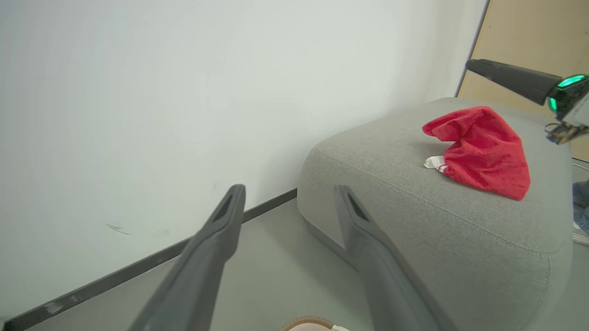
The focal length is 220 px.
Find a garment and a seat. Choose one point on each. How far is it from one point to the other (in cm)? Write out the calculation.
Garment: pixel (483, 152), depth ≈ 41.7 cm
Seat: pixel (414, 207), depth ≈ 44.9 cm
Difference across the image ≈ 16.2 cm
Depth difference = 44.9 - 41.7 = 3.2 cm
Distance = √(difference across the image² + depth difference²) = √(16.2² + 3.2²) = 16.5 cm
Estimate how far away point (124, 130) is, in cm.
51.2
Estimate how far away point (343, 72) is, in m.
0.869
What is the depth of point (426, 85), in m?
1.352
